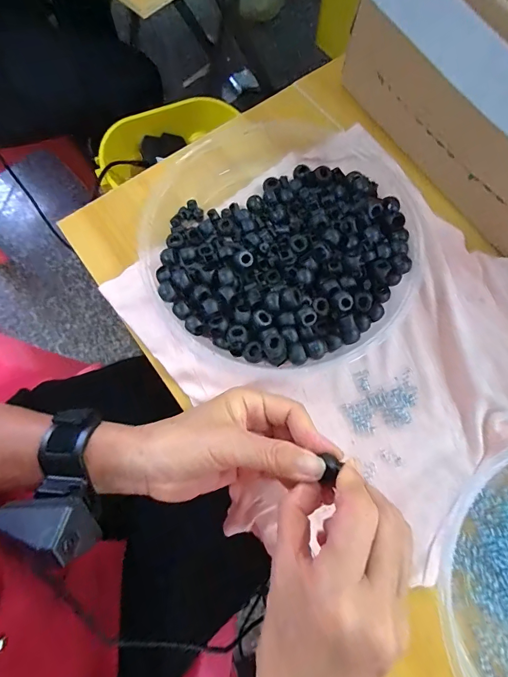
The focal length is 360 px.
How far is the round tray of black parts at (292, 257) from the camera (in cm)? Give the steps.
Edge pixels: (140, 242), (411, 243)
Real size ~ 24.5 cm
Apparent size = sqrt((411 - 140)**2 + (243 - 242)**2) = 271 px
Depth = focal length * real size / apparent size = 360 * 24.5 / 271 = 32.5 cm
